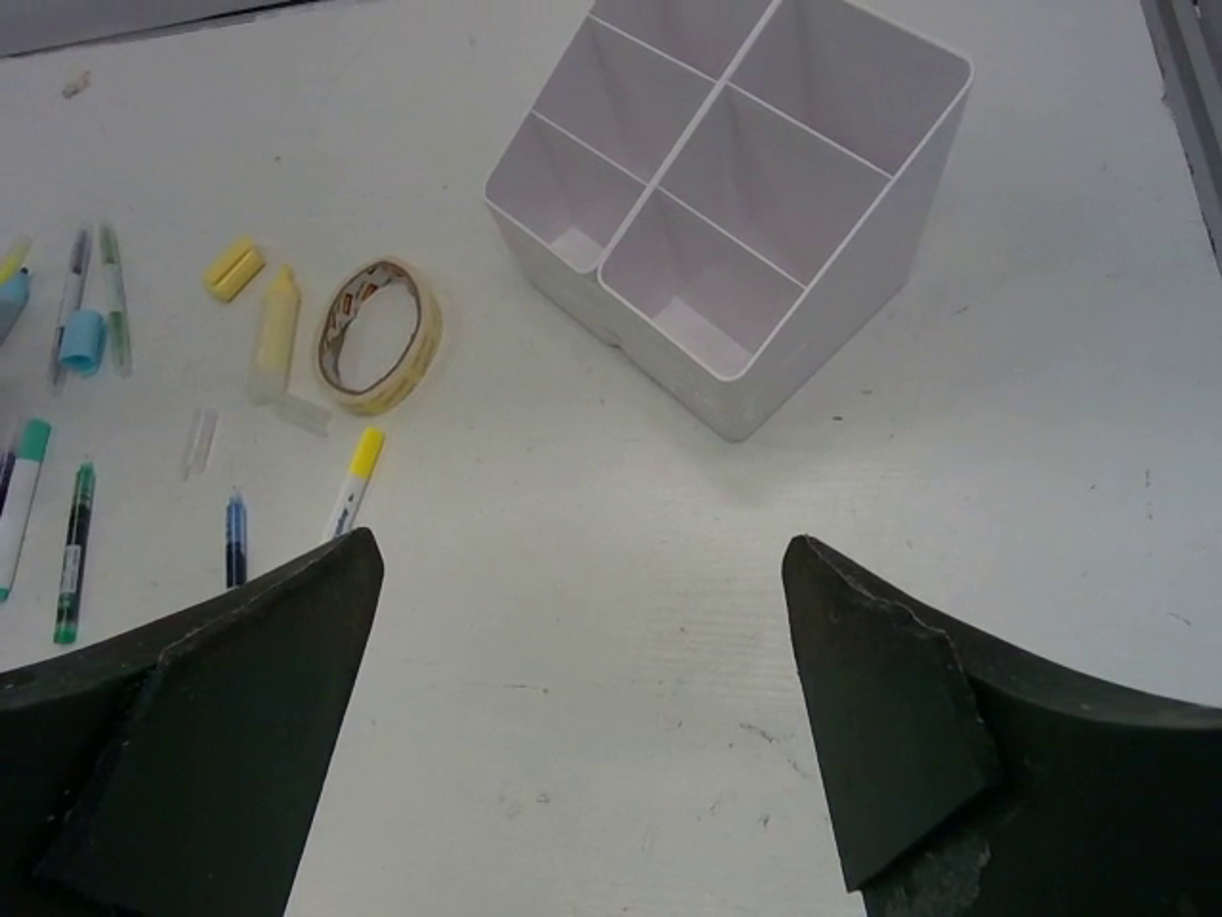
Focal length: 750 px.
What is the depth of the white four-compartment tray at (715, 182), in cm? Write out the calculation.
True size ≈ 21.5 cm
Edge pixels: (553, 71), (903, 283)
Size in pixels = √((903 - 553)² + (283 - 71)²) = 409 px
Depth = focal length · true size / size in pixels = 750 · 21.5 / 409 = 39.4 cm
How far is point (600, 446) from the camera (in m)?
0.409
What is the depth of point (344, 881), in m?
0.346
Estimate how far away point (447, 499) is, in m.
0.416
